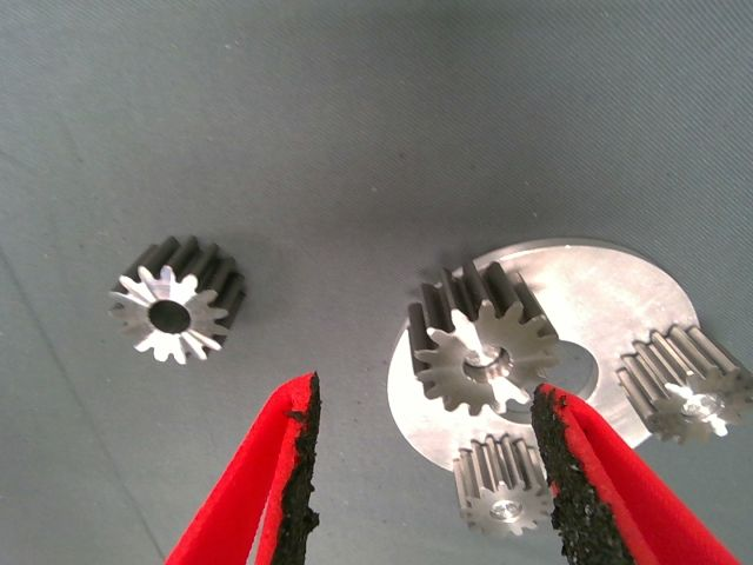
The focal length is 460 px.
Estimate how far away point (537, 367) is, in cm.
16.1
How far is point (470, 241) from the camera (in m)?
0.179
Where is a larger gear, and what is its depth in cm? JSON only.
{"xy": [482, 334], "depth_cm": 15.4}
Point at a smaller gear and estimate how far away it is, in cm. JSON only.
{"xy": [502, 493], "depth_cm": 20.9}
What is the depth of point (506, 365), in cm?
16.3
